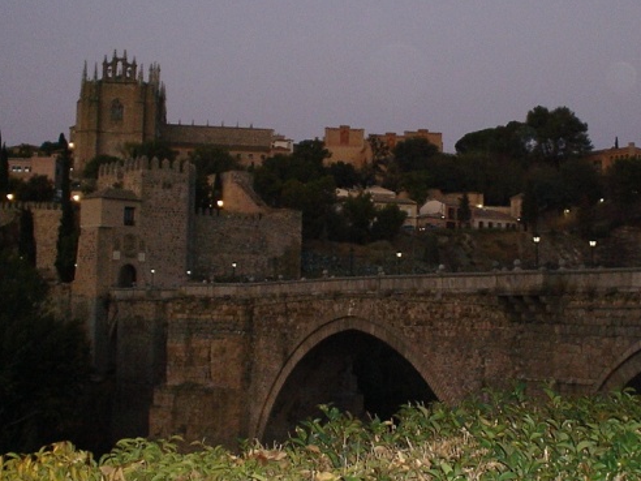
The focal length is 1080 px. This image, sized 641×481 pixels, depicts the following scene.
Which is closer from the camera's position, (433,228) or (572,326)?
(572,326)

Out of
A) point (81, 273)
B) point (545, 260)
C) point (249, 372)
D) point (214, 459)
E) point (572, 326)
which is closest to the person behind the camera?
point (214, 459)

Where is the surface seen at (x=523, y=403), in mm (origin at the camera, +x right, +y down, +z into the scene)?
(2065, 1664, 10894)

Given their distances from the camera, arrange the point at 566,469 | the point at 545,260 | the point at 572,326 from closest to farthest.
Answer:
the point at 566,469
the point at 572,326
the point at 545,260

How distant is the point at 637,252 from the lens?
224 ft

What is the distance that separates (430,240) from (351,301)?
42.9m

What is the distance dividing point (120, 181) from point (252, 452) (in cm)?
4433

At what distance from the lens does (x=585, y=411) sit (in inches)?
364

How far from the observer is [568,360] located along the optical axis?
17.3 meters

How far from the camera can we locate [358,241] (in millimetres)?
68236

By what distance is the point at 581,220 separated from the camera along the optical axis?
7287cm

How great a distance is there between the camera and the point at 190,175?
52.3 m

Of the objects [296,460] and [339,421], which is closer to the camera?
[296,460]

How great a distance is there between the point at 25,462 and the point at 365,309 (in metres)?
16.7

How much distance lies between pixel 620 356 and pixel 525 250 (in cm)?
5324

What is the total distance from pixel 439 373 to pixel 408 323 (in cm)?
178

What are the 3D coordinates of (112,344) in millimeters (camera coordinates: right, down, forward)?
(-8568, 4323, 45659)

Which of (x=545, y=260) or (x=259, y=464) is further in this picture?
(x=545, y=260)

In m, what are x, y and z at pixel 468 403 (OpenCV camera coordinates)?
(1.39, 1.53, 10.09)

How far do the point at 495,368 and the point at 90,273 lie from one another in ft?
103

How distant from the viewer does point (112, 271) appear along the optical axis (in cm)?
4779

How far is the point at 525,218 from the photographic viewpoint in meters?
77.9

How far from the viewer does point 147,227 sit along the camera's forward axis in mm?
49711
